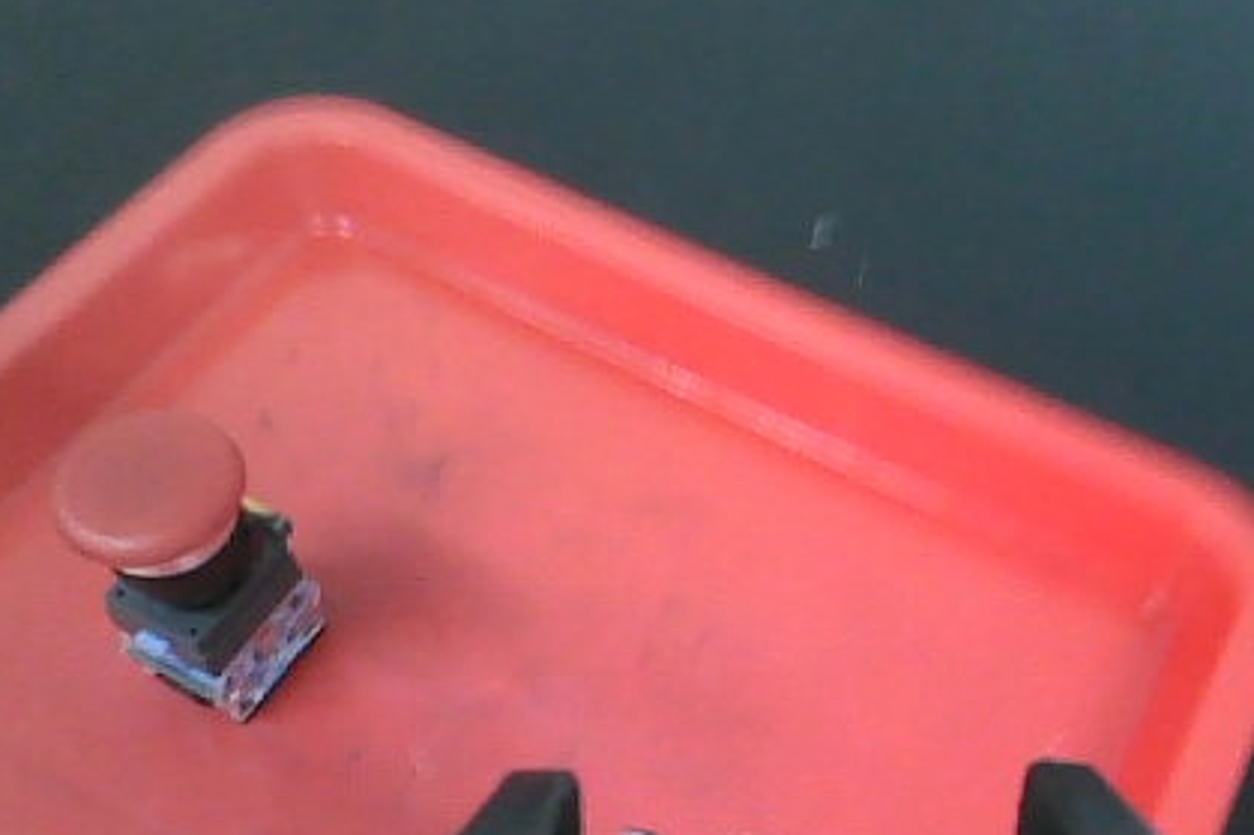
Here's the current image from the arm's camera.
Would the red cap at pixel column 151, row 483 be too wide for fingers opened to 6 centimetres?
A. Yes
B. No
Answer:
B. No
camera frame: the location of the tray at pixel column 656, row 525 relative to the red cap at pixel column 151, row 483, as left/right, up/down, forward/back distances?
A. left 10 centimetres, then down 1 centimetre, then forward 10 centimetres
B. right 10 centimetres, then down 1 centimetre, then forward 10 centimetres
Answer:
B. right 10 centimetres, then down 1 centimetre, then forward 10 centimetres
